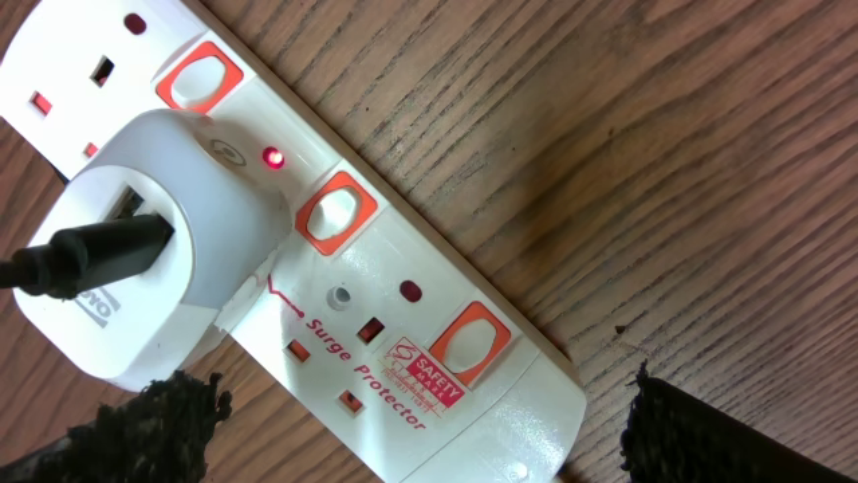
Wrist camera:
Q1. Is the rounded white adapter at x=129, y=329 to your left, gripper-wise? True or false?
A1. True.

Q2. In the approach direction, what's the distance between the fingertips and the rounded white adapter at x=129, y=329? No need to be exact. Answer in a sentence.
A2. The along-axis distance from the fingertips to the rounded white adapter at x=129, y=329 works out to 1 centimetre.

